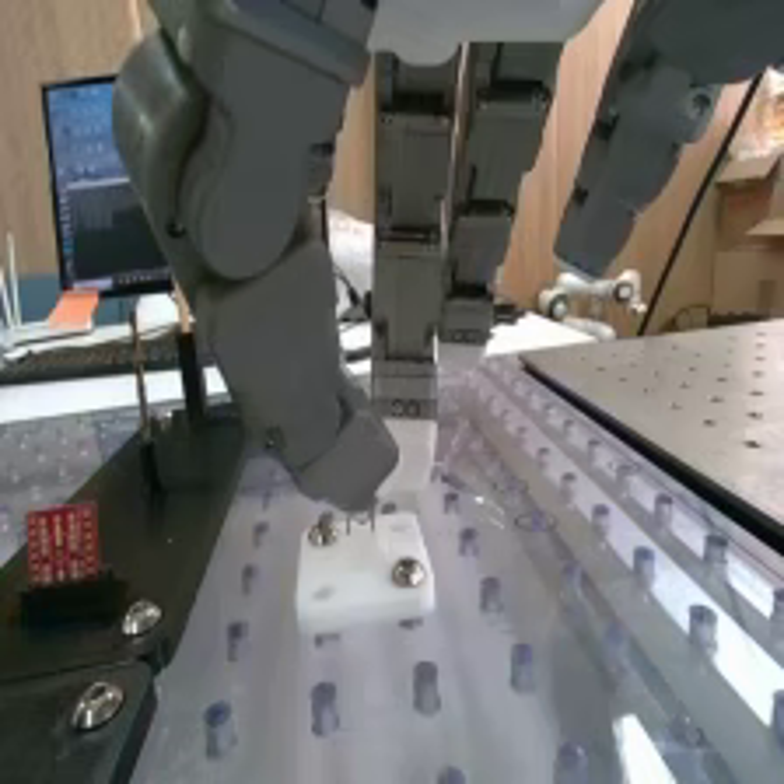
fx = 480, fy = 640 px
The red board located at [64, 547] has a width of 1.9cm.
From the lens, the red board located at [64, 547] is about 14.0cm away.
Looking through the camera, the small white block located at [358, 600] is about 13.2cm away.
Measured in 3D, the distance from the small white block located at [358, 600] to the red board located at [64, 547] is 8.8cm.
